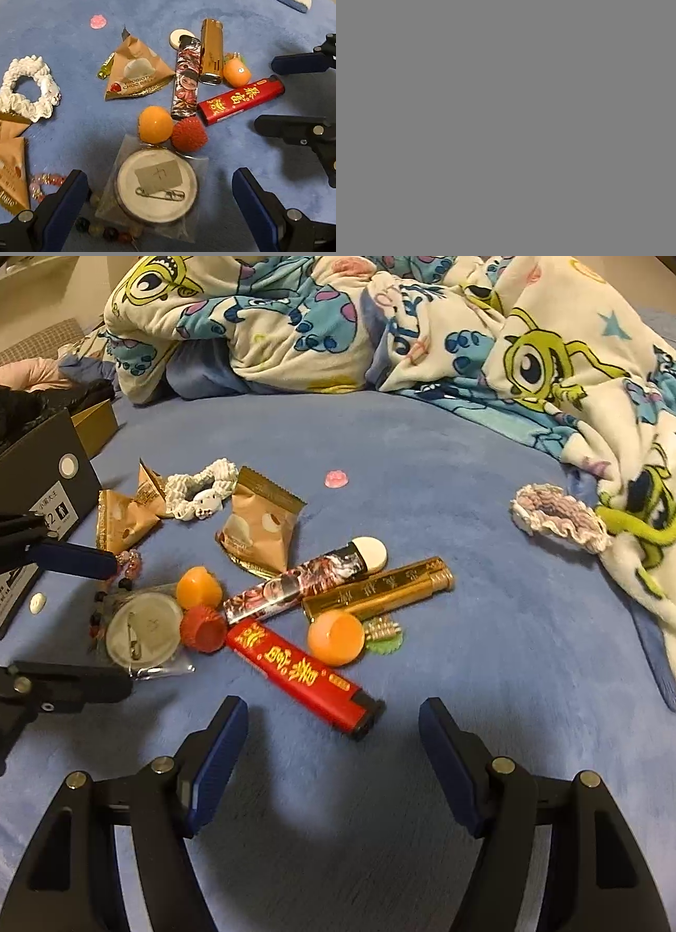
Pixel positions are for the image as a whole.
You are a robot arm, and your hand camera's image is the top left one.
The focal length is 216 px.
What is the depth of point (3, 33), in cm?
20.7
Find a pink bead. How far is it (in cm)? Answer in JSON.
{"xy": [97, 21], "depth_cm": 21.0}
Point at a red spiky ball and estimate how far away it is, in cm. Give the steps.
Position in the image: (188, 137)
Opposite edges: (171, 143), (205, 129)
Span in the image = √((205 - 171)² + (143 - 129)²) = 37 px
Actual span ≈ 2.3 cm
Depth = focal length × actual span / span in the image = 216 × 2.3 / 37 = 13.4 cm
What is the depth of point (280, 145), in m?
0.147
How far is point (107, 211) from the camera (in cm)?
11.9
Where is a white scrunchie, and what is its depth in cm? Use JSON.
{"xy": [27, 88], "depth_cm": 16.4}
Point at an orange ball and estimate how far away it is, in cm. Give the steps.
Position in the image: (155, 124)
Opposite edges: (155, 105), (155, 145)
Span in the image = 145 - 105 = 40 px
Actual span ≈ 2.6 cm
Depth = focal length × actual span / span in the image = 216 × 2.6 / 40 = 14.0 cm
